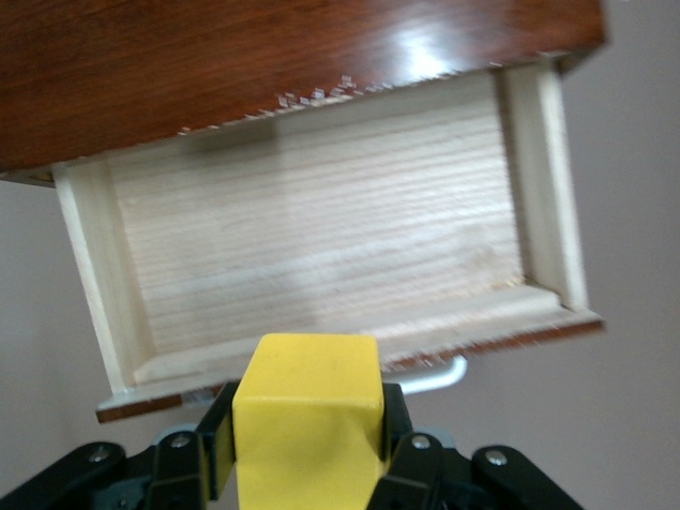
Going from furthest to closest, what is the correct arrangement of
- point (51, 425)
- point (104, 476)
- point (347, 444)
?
point (51, 425) → point (347, 444) → point (104, 476)

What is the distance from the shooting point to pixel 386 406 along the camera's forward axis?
0.136m

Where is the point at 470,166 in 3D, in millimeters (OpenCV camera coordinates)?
(97, -65, 305)

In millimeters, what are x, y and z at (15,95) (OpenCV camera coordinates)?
(-179, -88, 228)

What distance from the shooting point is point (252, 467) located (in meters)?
0.135

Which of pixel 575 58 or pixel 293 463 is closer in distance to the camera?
pixel 293 463

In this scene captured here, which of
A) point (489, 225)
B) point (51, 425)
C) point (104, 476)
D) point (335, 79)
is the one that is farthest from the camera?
point (51, 425)

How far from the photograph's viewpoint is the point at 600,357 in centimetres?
43.4

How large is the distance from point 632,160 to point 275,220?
37.2cm

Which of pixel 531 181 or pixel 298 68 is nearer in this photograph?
pixel 298 68

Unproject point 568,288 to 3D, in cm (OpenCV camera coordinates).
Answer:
(14.9, 2.2, 26.8)

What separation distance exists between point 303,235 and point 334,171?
2.07 inches

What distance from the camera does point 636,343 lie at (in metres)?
0.432

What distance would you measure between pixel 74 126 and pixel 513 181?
11.28 inches

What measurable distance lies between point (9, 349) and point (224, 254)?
32.0 centimetres

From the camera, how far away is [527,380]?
1.434 ft

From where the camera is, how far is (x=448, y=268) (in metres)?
0.314

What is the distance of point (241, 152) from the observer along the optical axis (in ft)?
1.008

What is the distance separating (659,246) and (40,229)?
65.2 cm

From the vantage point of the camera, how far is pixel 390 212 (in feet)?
1.018

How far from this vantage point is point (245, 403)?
13.2 cm

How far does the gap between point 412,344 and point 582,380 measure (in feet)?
0.925

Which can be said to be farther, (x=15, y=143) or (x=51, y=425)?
(x=51, y=425)
